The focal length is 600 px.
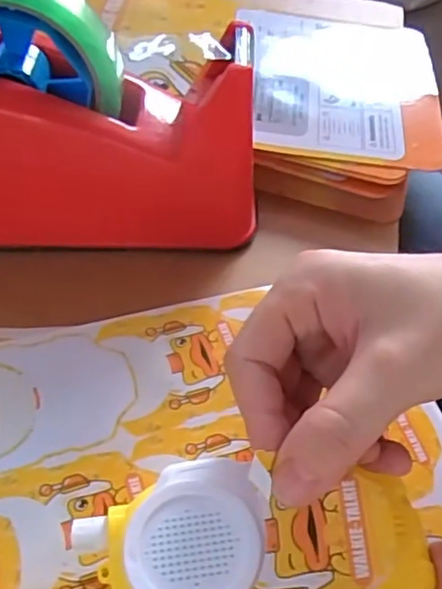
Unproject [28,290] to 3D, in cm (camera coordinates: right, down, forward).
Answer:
(-9.5, -0.1, 29.7)

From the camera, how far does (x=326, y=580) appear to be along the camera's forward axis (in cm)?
18.7

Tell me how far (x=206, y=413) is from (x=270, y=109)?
0.201m

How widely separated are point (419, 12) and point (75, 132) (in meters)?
1.258

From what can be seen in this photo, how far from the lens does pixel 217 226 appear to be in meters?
0.316

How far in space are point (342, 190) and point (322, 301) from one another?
160 mm

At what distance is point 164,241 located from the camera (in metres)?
0.320

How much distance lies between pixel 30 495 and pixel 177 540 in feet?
0.228

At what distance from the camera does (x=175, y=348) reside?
279 millimetres

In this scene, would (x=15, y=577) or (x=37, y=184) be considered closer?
(x=15, y=577)

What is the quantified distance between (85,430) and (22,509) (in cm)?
3.9

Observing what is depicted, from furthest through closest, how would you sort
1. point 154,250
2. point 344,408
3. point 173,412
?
point 154,250
point 173,412
point 344,408

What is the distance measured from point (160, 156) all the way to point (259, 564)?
0.604 ft

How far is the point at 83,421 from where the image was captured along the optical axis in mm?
254

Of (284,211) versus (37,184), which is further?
(284,211)

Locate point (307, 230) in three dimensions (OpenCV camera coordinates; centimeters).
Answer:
(4.9, -3.6, 34.9)

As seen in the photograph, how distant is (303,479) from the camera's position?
0.188 meters

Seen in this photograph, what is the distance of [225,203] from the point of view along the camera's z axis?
0.308 m

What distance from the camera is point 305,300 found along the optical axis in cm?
20.8

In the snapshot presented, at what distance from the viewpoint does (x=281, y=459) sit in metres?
0.190

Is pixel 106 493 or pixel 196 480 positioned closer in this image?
pixel 196 480

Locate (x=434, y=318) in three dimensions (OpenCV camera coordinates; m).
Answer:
(0.069, 0.008, 0.196)

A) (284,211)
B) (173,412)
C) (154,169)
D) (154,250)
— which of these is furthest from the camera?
(284,211)
